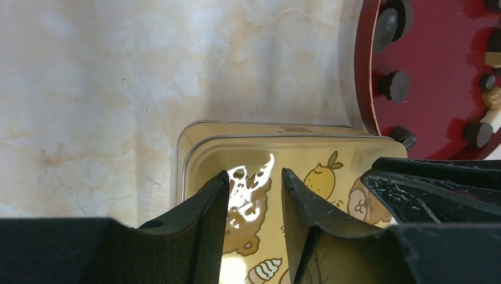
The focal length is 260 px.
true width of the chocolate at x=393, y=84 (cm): 2.9
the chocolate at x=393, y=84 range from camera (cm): 23.5
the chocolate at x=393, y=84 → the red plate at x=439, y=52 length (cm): 9.3
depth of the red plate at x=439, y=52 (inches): 10.8
